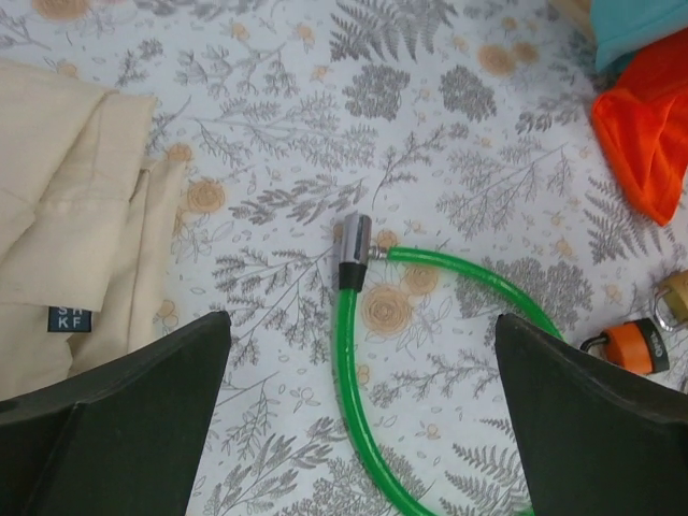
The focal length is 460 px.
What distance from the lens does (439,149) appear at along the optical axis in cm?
41.0

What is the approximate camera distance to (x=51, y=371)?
0.26 meters

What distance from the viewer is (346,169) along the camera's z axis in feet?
1.26

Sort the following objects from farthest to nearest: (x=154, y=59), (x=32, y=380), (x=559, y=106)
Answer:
(x=559, y=106), (x=154, y=59), (x=32, y=380)

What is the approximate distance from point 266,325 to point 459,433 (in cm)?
16.2

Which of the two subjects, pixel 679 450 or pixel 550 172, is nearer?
pixel 679 450

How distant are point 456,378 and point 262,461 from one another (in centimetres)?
15.1

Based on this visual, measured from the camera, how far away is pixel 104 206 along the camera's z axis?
278 mm

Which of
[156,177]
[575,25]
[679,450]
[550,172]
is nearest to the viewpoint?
[679,450]

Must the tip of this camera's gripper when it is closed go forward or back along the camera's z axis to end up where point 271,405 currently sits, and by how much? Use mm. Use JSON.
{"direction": "forward", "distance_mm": 166}

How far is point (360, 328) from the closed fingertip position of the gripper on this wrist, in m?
0.20

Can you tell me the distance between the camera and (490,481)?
0.33m

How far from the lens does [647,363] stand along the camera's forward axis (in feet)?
1.18

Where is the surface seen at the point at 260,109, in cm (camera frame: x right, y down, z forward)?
(-6.8, -12.3, 38.6)

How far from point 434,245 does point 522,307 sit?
0.291ft

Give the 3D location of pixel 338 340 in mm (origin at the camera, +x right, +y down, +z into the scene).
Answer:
(-4, 58, 329)

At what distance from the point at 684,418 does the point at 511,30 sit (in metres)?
0.51

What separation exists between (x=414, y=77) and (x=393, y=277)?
7.81 inches

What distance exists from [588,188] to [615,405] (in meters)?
0.41

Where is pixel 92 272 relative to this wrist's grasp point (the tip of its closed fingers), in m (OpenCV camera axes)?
(-0.146, -0.012, 0.116)

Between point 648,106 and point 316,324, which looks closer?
point 316,324

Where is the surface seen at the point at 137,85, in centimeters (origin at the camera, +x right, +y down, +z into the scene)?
(-16.2, -13.5, 37.1)

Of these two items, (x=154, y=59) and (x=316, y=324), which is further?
(x=154, y=59)

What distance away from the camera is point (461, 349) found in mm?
354

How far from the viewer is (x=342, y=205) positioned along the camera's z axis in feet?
1.23

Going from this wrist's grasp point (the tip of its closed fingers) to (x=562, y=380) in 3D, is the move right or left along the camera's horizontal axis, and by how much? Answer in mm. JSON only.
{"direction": "right", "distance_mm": 41}

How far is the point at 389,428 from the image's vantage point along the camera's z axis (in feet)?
1.06
